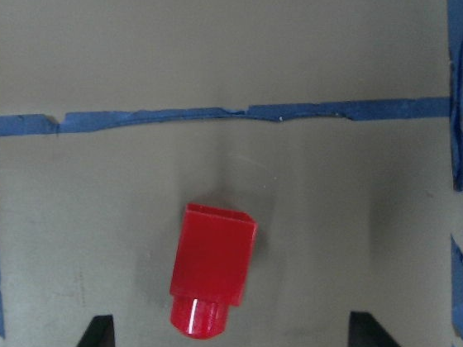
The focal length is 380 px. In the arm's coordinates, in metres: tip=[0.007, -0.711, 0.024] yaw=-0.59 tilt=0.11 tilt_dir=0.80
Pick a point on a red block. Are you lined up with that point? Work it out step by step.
Red block: at (217, 241)
Going straight down, the gripper lands at: (227, 315)
Gap right in the picture ≈ -0.004 m
Gap up in the picture ≈ 0.033 m
Picture right, in the arm's axes = (cos(yaw), sin(yaw)) = (cos(-0.59), sin(-0.59)) = (0.831, -0.556)
Picture up, in the arm's axes = (-sin(yaw), cos(yaw)) = (0.556, 0.831)
Move = gap right * picture right + gap up * picture up = -0.004 * (0.831, -0.556) + 0.033 * (0.556, 0.831) = (0.015, 0.030) m
Goal = tip + move = (0.007, -0.711) + (0.015, 0.030) = (0.022, -0.681) m
Length of the move = sqrt(0.015^2 + 0.030^2) = 0.034 m
Lined up (within 0.02 m)? 0.034 >= 0.02, so no
